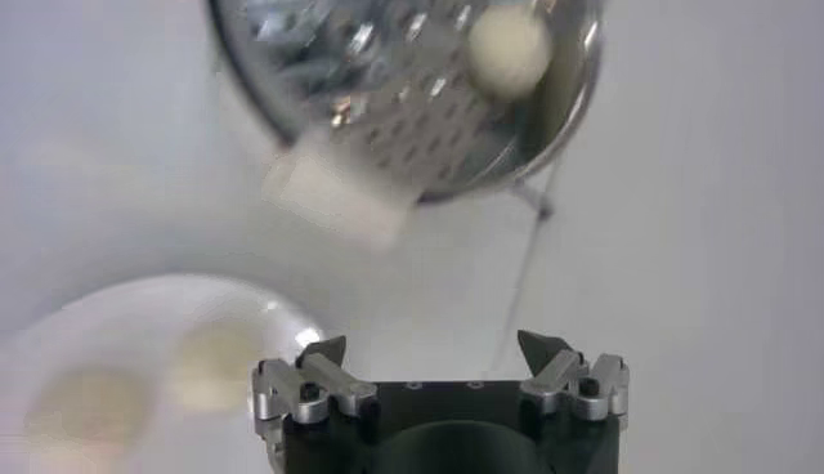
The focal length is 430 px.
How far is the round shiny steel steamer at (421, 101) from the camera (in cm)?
32.5
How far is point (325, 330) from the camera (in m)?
0.44
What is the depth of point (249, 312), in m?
0.40
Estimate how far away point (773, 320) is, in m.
0.79
